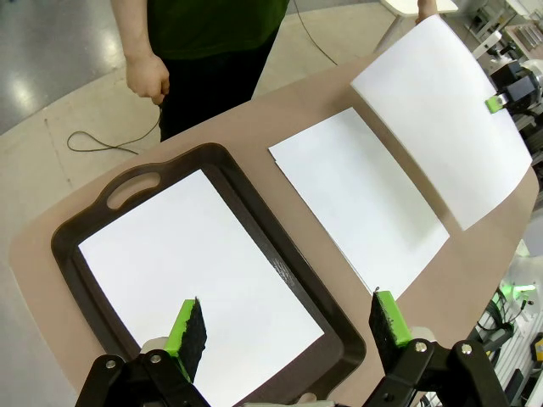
### please estimate depth for pixel (198, 258)
In cm, please.
approx. 39.9 cm

### Which one is more distant from the lens: pixel (286, 177) or pixel (374, 131)?
pixel (374, 131)

### How far is pixel (293, 161) from me, looking through this camera? In cm, please.
approx. 49.0 cm

### Please report the distance between the lens and pixel (512, 307). In cm, please.
approx. 67.8 cm

### Can you tell me which is farther away, pixel (467, 258) or pixel (459, 119)?
pixel (467, 258)

### How far do you reckon pixel (512, 307) is from pixel (293, 161)? In cm, please.
approx. 79.6 cm

